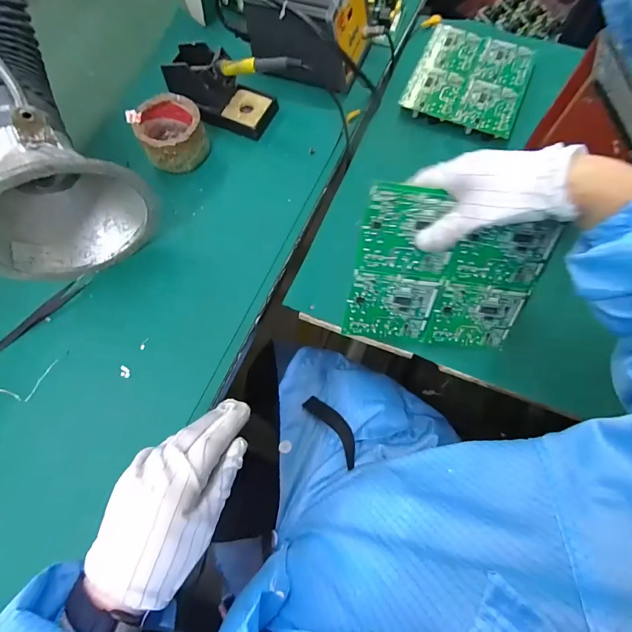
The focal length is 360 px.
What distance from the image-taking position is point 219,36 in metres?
0.616

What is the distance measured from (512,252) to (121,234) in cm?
44.0

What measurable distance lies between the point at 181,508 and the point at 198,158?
433 mm

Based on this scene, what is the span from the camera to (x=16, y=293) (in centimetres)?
45.4

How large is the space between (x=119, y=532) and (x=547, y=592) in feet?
0.867

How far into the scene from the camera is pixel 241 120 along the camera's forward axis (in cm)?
50.7

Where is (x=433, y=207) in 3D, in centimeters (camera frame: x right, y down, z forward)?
(10.9, -10.1, 33.0)

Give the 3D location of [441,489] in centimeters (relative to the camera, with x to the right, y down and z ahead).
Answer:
(9.1, 12.6, 25.9)

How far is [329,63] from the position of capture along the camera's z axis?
0.505 metres

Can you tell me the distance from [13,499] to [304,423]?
346mm

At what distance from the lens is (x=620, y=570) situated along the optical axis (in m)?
0.169

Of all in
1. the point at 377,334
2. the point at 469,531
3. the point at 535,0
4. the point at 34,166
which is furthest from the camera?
the point at 535,0

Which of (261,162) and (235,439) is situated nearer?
(235,439)

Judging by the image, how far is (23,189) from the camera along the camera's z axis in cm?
39.4

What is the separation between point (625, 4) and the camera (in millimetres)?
654

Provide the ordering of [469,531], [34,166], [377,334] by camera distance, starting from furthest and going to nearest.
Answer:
[377,334] → [34,166] → [469,531]

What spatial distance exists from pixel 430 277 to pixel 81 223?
0.406 m

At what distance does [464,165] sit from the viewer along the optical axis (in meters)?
0.301

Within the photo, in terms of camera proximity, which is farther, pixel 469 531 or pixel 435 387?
pixel 435 387

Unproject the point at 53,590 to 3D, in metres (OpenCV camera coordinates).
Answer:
(-0.195, 0.203, 0.263)

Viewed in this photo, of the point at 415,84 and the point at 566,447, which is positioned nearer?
the point at 566,447

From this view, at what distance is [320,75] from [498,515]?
576 mm

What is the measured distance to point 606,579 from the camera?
166 mm
